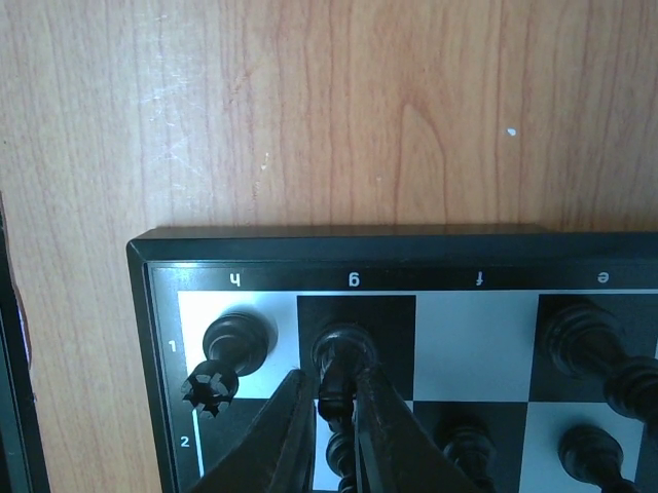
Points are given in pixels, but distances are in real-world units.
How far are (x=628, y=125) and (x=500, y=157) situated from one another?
35 millimetres

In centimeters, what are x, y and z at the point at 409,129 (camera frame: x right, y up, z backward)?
(2.2, 3.2, -11.2)

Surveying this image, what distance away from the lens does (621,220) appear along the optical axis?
0.114 m

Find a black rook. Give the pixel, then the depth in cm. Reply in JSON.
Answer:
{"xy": [236, 340], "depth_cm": 10.2}

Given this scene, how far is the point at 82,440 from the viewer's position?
14.2 cm

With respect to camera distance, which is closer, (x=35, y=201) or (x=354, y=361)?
(x=354, y=361)

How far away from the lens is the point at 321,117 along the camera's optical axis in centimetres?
11.3

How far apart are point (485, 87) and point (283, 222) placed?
6.8 centimetres

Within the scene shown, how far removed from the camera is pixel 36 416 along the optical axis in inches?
5.68

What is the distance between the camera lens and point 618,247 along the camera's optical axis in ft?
0.329

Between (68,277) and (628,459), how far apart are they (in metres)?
0.176

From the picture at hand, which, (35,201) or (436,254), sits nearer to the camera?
(436,254)

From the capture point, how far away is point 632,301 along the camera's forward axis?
0.336 feet

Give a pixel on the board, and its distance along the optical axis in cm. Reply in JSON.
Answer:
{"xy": [340, 251], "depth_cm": 10.5}

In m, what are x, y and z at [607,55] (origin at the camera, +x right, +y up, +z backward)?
(0.073, 0.050, -0.105)

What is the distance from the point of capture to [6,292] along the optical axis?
0.131 metres

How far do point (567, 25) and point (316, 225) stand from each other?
8.5 centimetres

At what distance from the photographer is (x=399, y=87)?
110 millimetres

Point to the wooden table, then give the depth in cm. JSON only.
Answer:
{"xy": [308, 113], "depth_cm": 11.3}
